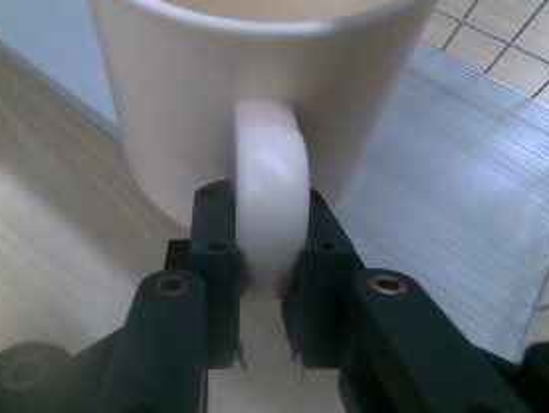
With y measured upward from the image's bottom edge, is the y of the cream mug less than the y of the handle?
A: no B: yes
A
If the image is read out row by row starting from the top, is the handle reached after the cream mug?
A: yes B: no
A
